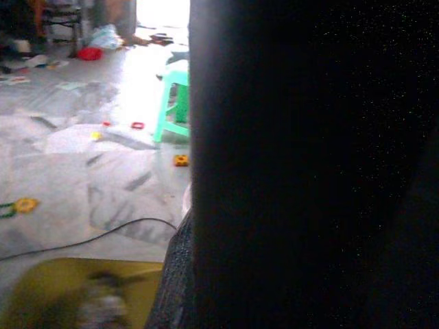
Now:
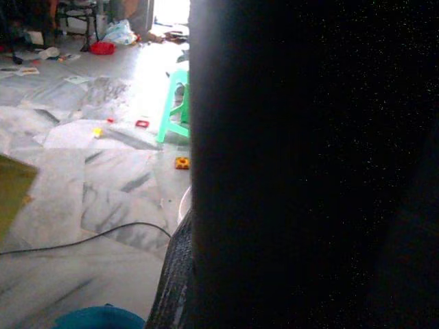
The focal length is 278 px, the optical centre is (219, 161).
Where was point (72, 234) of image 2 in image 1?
[82, 232]
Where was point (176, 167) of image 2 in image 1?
[176, 165]
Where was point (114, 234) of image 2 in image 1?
[123, 230]
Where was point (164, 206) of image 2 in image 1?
[168, 202]
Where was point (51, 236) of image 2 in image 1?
[62, 236]
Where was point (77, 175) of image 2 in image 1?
[80, 177]
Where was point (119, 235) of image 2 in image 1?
[128, 231]
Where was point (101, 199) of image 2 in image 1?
[107, 198]
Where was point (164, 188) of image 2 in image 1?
[166, 184]
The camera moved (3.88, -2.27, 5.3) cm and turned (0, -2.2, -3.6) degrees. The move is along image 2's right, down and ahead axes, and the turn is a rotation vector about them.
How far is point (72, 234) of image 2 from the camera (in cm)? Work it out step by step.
In image 1: (82, 232)
Lens distortion: small
Without the rotation = (82, 232) rotated by (0, 2.2, 3.6) degrees = (91, 222)
Shift in x = 91 - 72 = 19 px
Pixels from centre = 91 - 219 = -128 px
Depth = (focal length * move right - pixels from centre * move ahead) / shift = (278 * 3.88 - (-128) * 5.3) / 19 = (1078.64 - (-678.4)) / 19 = 1757.04 / 19 = 92.5 cm
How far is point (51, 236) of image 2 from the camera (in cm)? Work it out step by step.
In image 1: (62, 236)
Lens distortion: small
Without the rotation = (62, 236) rotated by (0, 2.2, 3.6) degrees = (72, 225)
Shift in x = 72 - 51 = 21 px
Pixels from centre = 72 - 219 = -147 px
Depth = (focal length * move right - pixels from centre * move ahead) / shift = (278 * 3.88 - (-147) * 5.3) / 21 = (1078.64 - (-779.1)) / 21 = 1857.74 / 21 = 88.5 cm
